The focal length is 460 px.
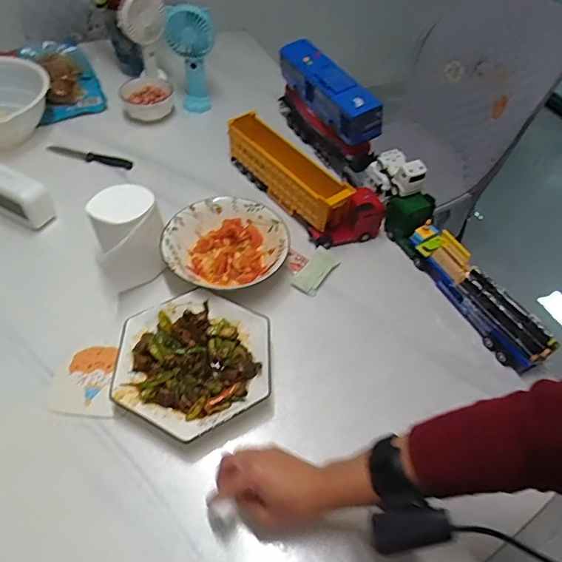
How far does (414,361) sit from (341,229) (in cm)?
24.3

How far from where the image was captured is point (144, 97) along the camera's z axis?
96.1 centimetres

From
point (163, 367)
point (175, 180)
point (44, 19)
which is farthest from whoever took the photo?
point (44, 19)

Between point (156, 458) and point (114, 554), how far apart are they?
10.6 centimetres

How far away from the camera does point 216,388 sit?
577 mm

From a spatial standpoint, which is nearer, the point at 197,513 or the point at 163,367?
the point at 197,513

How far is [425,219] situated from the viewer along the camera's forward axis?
74.2 cm

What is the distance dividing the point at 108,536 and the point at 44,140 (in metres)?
0.737

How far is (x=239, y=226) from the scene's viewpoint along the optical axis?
74.9 centimetres

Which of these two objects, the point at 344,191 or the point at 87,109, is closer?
the point at 344,191

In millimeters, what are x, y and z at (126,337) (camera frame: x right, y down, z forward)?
(-208, 76, 619)

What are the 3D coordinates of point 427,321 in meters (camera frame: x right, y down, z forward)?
(0.230, 0.063, 0.723)

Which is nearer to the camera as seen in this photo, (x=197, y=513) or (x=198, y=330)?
(x=197, y=513)

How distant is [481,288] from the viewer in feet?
2.153

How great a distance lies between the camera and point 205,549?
500mm

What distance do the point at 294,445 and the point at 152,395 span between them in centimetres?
19.1

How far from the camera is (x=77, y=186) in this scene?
0.874 m

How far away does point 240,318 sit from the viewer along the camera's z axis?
0.658m

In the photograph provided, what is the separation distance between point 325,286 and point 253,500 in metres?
0.347

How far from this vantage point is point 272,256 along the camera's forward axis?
0.720 meters

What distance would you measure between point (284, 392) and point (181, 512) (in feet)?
0.615

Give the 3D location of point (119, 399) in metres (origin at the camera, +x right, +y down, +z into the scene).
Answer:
(-0.198, 0.146, 0.565)

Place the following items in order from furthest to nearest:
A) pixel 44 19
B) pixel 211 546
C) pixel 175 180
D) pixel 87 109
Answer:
1. pixel 44 19
2. pixel 87 109
3. pixel 175 180
4. pixel 211 546
